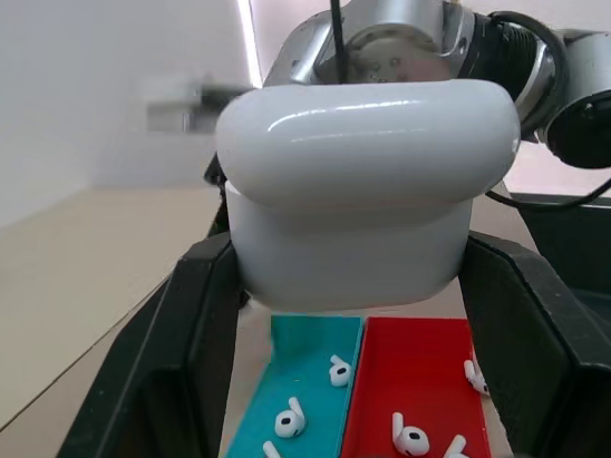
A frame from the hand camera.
Q: How much distance separates the camera from the spot at <358, 117>? Round it. Reply in plain English.
A: 0.07 m from the camera.
Q: Depth check: which is nearer the camera, the spot at <338, 454> or the spot at <496, 135>? Reply in plain English.
A: The spot at <496, 135>, it seems.
Q: Tell me whether the spot at <231, 275> is closer to the camera than the spot at <475, 426>. True or false?
A: true
Q: how far away is the spot at <279, 368> from the spot at <338, 454>
Round it. Reply in plain English.
A: I'd say 0.10 m.
